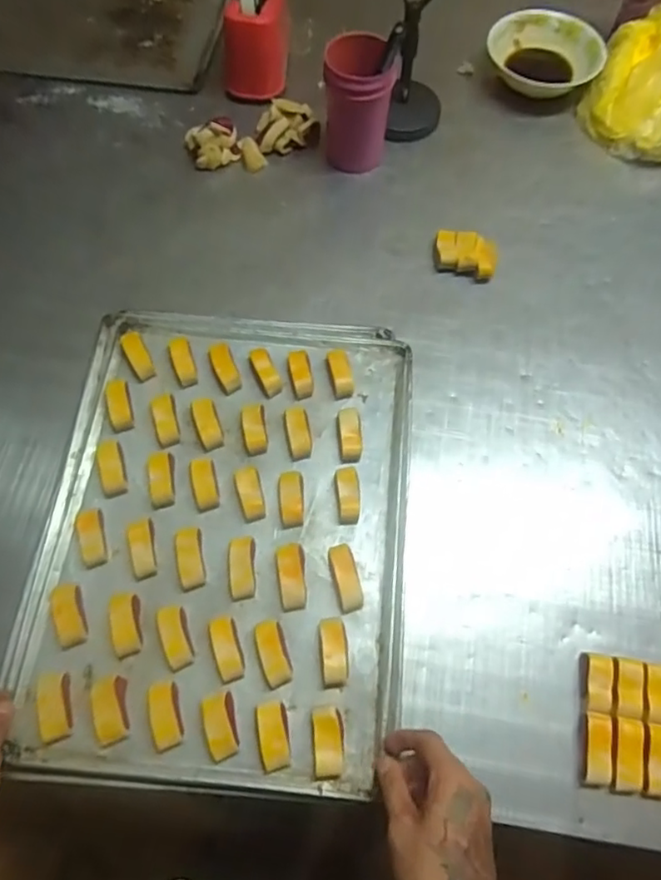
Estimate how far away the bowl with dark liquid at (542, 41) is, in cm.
88.3
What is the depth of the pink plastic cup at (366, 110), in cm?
76.7
